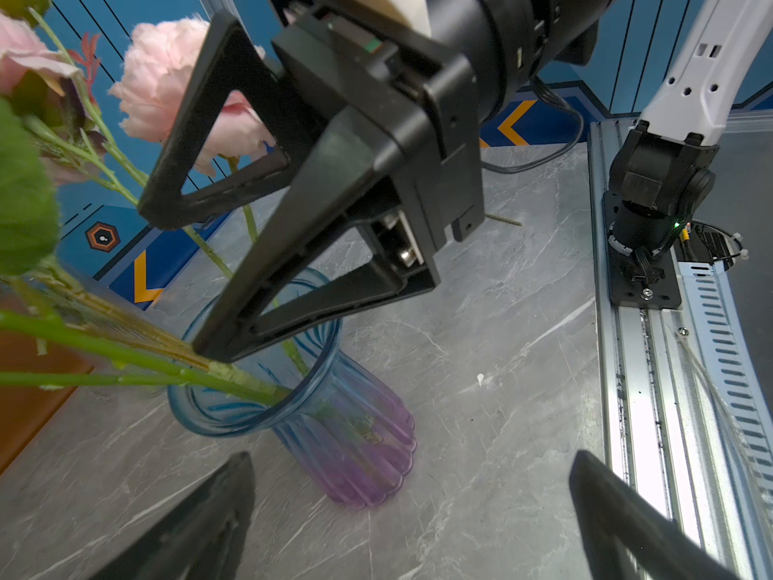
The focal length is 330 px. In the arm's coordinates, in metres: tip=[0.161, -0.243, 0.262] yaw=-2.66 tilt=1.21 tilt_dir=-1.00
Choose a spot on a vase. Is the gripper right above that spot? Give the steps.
Vase: at (342, 424)
Where the gripper would land: (473, 556)
Offset right in the picture ≈ -0.073 m
Offset up in the picture ≈ 0.061 m
Picture right, in the arm's axes = (cos(yaw), sin(yaw)) = (cos(-2.66), sin(-2.66)) = (-0.886, -0.463)
Picture up, in the arm's axes = (-sin(yaw), cos(yaw)) = (0.463, -0.886)
Move = offset right × picture right + offset up × picture up = -0.073 × (-0.886, -0.463) + 0.061 × (0.463, -0.886) = (0.093, -0.020) m
Target = tip + move = (0.161, -0.243) + (0.093, -0.020) = (0.254, -0.263) m
Length of the move = √(0.093² + (-0.020)²) = 0.095 m
Lined up (within 0.02 m)? 0.095 ≥ 0.02, so no
